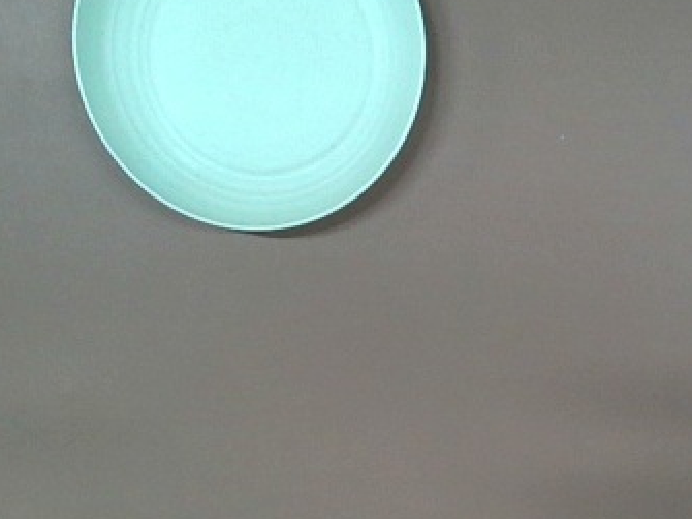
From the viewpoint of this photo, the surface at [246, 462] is 59.0 cm away.
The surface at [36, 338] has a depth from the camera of 60.6 cm.
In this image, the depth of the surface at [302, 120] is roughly 56.1 cm.
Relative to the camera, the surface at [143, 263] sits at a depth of 58.9 cm.
